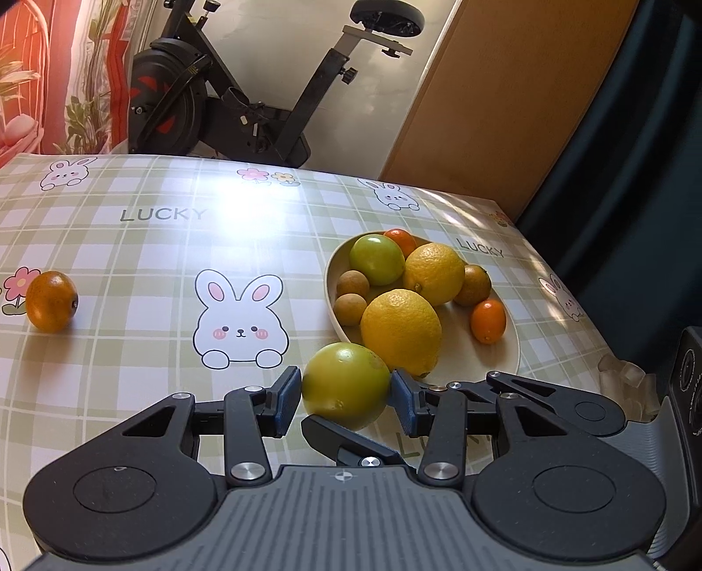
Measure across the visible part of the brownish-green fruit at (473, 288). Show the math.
Physical size ~ 4.0 cm
Opposite edges: (468, 306), (481, 267)
Apparent size = sqrt((481 - 468)**2 + (306 - 267)**2) = 41 px
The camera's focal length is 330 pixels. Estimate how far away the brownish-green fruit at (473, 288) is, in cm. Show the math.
Depth = focal length * physical size / apparent size = 330 * 4.0 / 41 = 32.2 cm
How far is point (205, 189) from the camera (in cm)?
32.7
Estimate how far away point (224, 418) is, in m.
0.08
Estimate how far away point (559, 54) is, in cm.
37.2
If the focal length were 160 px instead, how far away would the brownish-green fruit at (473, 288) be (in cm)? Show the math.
Depth = focal length * physical size / apparent size = 160 * 4.0 / 41 = 15.6 cm
